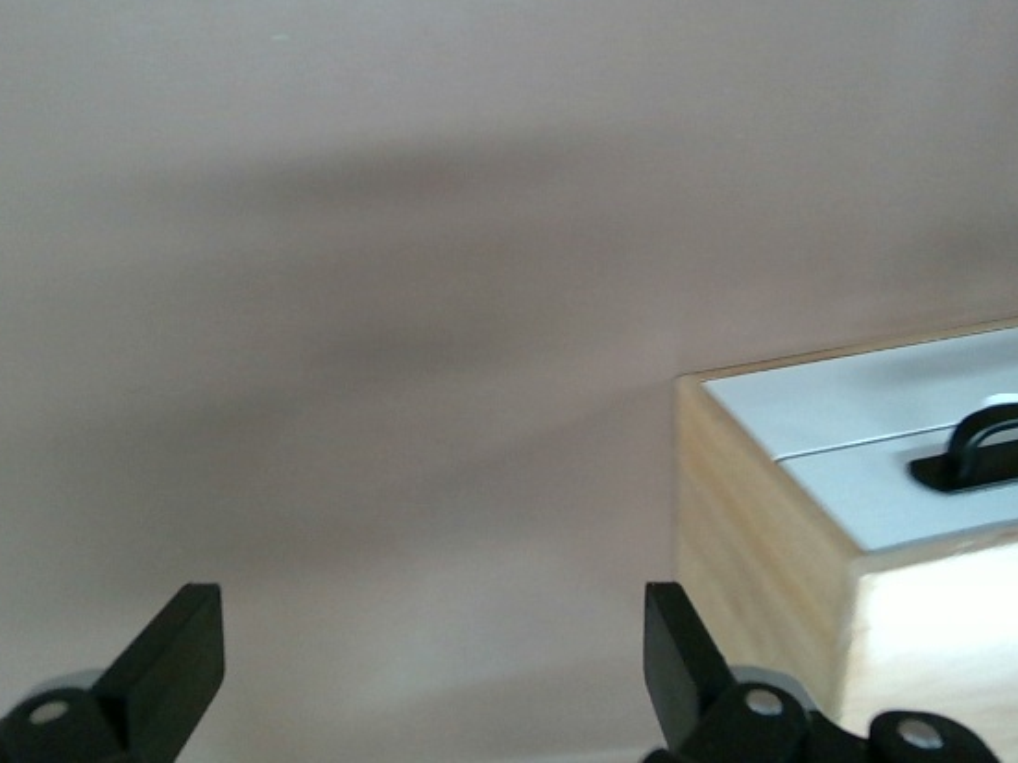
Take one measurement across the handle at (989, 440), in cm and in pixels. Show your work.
Actual span ≈ 3.7 cm
Opposite edges: (983, 410), (997, 480)
Span in pixels = √((997 - 983)² + (480 - 410)²) = 71 px
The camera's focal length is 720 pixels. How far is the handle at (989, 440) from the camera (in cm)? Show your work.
Distance = focal length × actual span / span in pixels = 720 × 3.7 / 71 = 37.5 cm
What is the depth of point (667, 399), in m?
0.501
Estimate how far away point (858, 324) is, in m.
0.508
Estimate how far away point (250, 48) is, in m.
0.372
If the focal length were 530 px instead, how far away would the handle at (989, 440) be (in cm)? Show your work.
Distance = focal length × actual span / span in pixels = 530 × 3.7 / 71 = 27.6 cm
